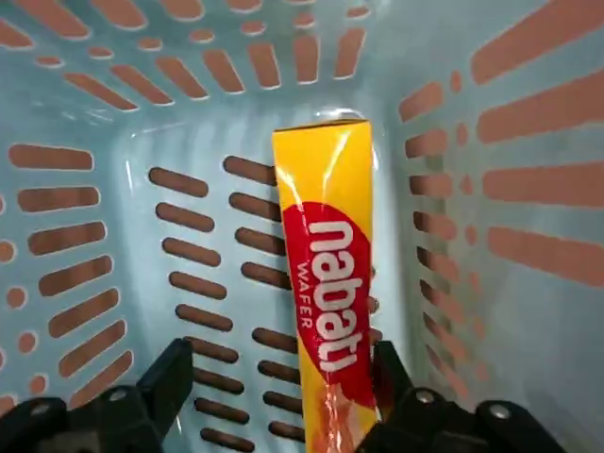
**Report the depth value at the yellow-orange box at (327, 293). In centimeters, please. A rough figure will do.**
14

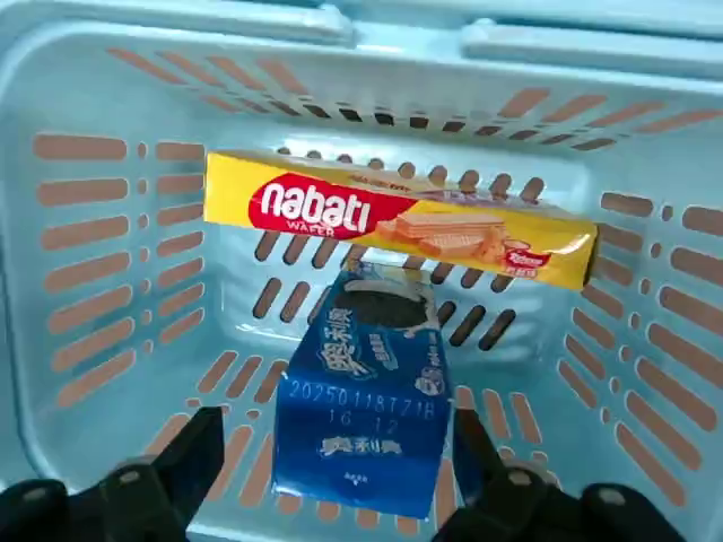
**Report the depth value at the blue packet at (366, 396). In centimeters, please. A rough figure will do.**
15

